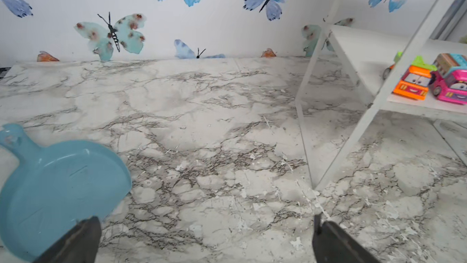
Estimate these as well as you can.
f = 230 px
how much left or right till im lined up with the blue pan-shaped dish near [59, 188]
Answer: left: 192 mm
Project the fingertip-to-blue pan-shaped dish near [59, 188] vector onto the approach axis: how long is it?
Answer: 157 mm
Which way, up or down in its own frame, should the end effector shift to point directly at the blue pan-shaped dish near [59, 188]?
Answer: down
